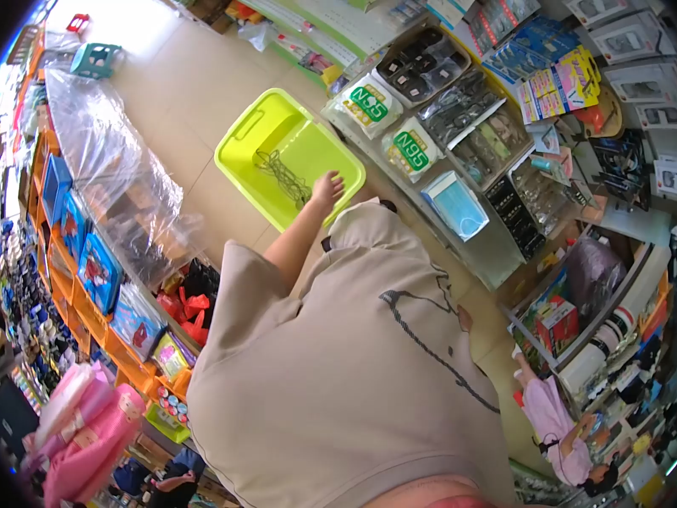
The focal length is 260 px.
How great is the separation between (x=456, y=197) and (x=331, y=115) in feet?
1.377

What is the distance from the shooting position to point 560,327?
1188 millimetres

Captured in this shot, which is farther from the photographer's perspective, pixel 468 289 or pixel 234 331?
pixel 468 289

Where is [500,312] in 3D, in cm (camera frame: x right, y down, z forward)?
(120.5, 44.3, 164.5)

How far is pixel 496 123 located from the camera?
607mm

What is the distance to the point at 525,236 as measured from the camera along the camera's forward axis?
650 millimetres

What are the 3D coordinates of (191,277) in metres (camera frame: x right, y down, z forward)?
(-0.924, 0.147, 1.453)

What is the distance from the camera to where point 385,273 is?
404 millimetres

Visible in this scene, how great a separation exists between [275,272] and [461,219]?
0.520 meters

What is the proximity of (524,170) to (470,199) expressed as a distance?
21.4 centimetres

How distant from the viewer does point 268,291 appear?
0.403 meters

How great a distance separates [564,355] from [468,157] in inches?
43.80

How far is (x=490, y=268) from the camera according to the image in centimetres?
74.7

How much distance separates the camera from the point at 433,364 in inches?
9.33

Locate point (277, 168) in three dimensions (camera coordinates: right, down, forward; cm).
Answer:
(-28.3, -38.9, 113.1)

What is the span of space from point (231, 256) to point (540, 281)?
6.298ft

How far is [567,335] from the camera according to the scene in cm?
123.2

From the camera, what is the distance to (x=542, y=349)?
1.105 m

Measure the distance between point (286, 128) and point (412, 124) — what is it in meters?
0.661
